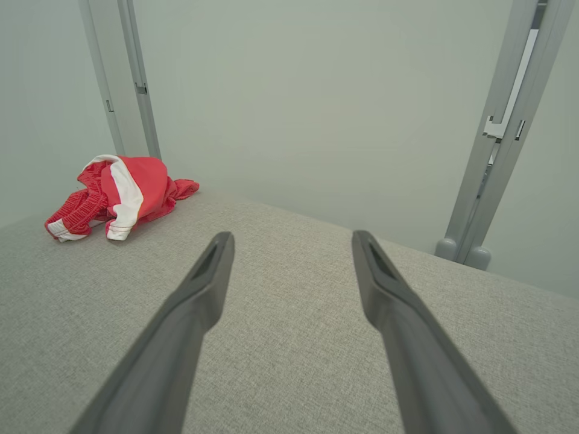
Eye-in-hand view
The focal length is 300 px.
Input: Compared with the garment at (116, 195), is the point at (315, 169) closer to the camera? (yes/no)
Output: no
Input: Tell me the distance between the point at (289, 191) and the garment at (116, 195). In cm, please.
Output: 45.4 cm
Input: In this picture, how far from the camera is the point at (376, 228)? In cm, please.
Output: 71.1 cm
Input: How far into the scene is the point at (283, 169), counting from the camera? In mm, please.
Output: 783 mm
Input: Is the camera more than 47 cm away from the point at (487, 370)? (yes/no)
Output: no
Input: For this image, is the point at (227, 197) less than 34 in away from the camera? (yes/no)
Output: yes
